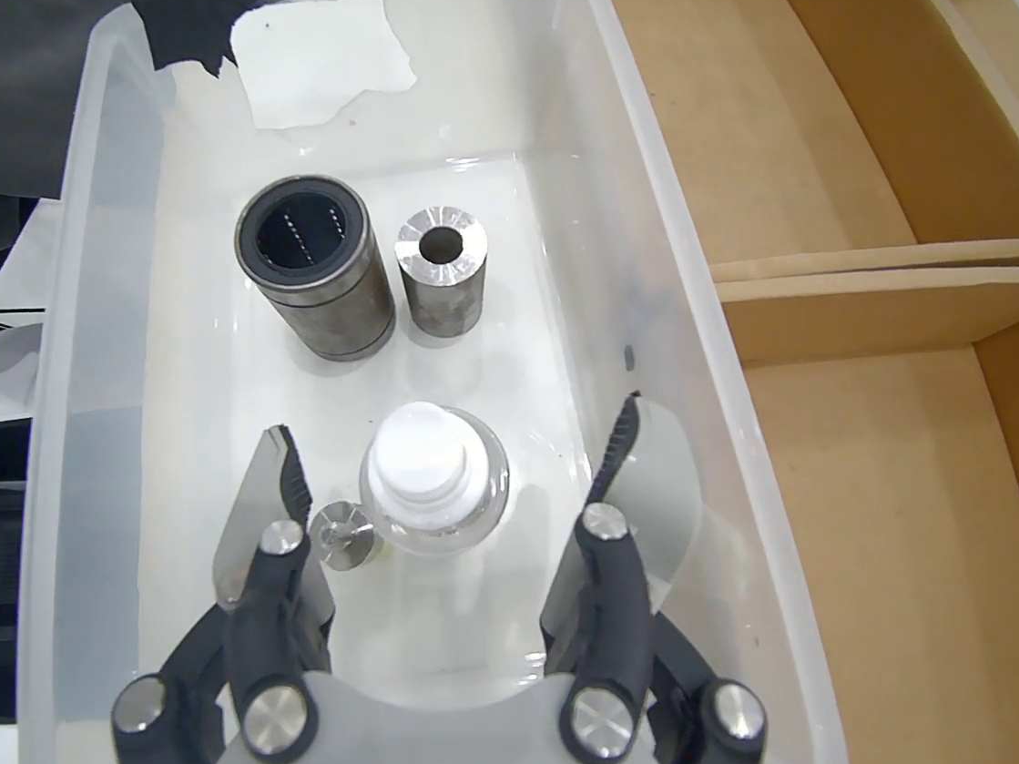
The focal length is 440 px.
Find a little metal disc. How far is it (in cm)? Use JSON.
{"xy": [342, 535], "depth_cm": 17.1}
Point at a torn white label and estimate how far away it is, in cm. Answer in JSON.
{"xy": [319, 60], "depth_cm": 18.7}
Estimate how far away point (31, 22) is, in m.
0.290
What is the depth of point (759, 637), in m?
0.109
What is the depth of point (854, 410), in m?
0.210
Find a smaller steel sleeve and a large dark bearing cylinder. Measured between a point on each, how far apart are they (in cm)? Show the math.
Smaller steel sleeve: at (443, 273), depth ≈ 17.7 cm
Large dark bearing cylinder: at (319, 269), depth ≈ 15.9 cm
Gap in the image plane ≈ 4.5 cm
Depth gap = 17.7 - 15.9 = 1.8 cm
Total distance = sqrt(gap in the image plane^2 + depth gap^2) = sqrt(4.5^2 + 1.8^2) = 4.8 cm
